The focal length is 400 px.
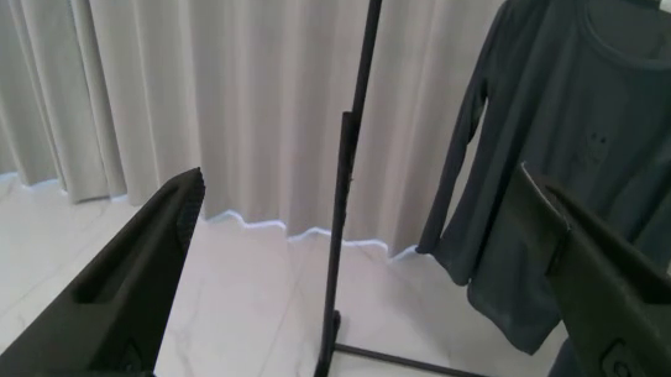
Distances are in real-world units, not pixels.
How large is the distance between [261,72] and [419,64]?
540 millimetres

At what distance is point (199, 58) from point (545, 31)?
1082 mm

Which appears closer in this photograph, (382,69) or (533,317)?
(533,317)

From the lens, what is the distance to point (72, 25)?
4.535 ft

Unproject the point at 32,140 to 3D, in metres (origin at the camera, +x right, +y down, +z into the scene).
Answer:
(-1.287, -0.205, 1.643)

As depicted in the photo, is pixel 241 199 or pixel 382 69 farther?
pixel 241 199

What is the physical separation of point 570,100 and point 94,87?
1529 millimetres

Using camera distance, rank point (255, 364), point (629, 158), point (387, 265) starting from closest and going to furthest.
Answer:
point (629, 158) → point (255, 364) → point (387, 265)

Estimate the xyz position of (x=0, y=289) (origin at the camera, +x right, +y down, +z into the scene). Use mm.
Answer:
(-1058, 320, 1212)

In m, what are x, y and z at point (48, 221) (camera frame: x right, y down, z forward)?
(-1.123, 0.131, 1.515)

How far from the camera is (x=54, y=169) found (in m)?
1.722

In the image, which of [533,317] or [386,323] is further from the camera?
[386,323]

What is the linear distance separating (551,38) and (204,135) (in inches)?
46.66

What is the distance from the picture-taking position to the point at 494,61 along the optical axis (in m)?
0.790

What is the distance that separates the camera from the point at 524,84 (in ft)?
2.420

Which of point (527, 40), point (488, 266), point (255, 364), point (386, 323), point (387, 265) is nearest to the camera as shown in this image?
point (527, 40)

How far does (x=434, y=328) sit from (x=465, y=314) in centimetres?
13.4

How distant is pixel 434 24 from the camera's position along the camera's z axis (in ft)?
4.075

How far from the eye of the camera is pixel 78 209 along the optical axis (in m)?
1.603

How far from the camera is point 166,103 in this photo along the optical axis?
1.450 metres

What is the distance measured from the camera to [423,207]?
59.29 inches

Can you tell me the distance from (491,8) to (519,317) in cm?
89.2

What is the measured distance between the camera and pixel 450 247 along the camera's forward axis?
96.3 cm
